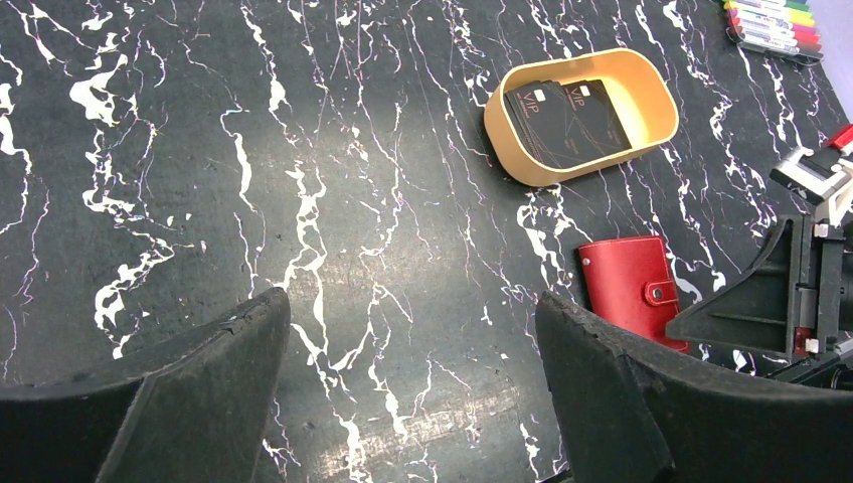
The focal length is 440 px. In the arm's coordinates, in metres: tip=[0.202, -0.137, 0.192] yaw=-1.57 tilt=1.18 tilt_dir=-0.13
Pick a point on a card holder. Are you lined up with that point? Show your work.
Card holder: at (632, 289)
Where the gripper would land if lowered straight down: (340, 337)
Offset right in the picture ~ 0.244 m
Offset up in the picture ~ 0.044 m
Picture right, in the arm's axes = (cos(yaw), sin(yaw)) = (cos(-1.57), sin(-1.57)) = (0.001, -1.000)
Picture up, in the arm's axes = (-sin(yaw), cos(yaw)) = (1.000, 0.001)
Move = offset right * picture right + offset up * picture up = 0.244 * (0.001, -1.000) + 0.044 * (1.000, 0.001) = (0.044, -0.244) m
Target = tip + move = (0.202, -0.137) + (0.044, -0.244) = (0.246, -0.381) m
Distance to move = sqrt(0.044**2 + (-0.244)**2) = 0.248 m
Lined up (within 0.02 m)? 0.248 >= 0.02, so no
